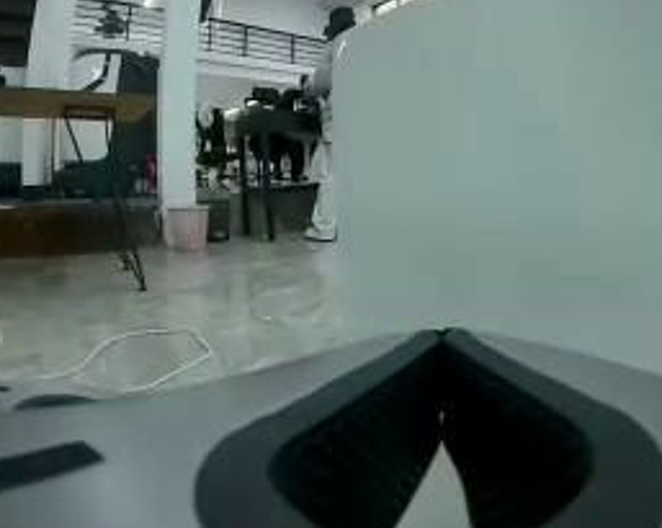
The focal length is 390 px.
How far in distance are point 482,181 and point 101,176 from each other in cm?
291.1

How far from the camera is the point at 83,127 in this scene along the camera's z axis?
8.394 feet

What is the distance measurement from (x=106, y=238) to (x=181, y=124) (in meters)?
0.845

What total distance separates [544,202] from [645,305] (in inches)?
3.27

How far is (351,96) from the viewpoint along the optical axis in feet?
1.086

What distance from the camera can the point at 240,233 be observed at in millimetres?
3029

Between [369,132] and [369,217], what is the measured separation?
0.074 metres

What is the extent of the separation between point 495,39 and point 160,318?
1312 mm

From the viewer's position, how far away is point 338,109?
34.9 centimetres

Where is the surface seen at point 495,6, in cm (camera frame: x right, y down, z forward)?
(10.1, -16.3, 19.5)

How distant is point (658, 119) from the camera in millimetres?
140

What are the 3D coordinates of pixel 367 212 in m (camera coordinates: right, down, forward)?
(0.031, -0.044, 0.343)

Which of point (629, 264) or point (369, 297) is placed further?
point (369, 297)

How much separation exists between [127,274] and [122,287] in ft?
0.760

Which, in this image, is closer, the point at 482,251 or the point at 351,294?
the point at 482,251

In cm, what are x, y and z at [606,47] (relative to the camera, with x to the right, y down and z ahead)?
(14.5, -10.9, 14.9)

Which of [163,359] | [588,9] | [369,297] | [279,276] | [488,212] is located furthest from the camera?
[279,276]

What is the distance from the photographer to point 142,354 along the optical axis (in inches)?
40.69

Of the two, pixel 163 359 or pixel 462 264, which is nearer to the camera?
pixel 462 264

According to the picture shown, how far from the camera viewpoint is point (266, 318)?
1.276 metres

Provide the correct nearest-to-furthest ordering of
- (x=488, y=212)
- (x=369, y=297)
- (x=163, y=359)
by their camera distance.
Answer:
(x=488, y=212)
(x=369, y=297)
(x=163, y=359)

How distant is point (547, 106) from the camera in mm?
187

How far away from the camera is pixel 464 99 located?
23.3 cm
